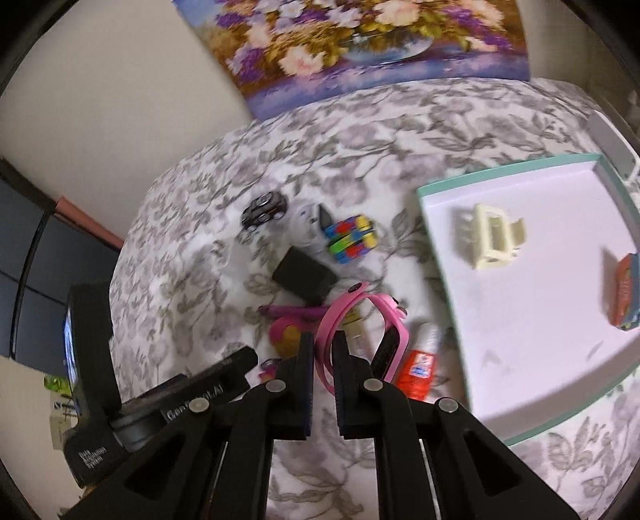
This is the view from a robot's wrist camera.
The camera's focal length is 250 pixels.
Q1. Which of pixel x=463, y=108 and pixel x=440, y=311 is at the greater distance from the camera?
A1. pixel x=463, y=108

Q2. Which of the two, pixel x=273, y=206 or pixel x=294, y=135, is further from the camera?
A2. pixel x=294, y=135

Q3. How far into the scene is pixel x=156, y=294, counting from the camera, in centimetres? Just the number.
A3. 37.7

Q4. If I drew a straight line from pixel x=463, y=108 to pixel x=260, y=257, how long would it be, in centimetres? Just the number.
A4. 36.1

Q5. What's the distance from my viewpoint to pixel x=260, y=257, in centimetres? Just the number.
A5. 29.6

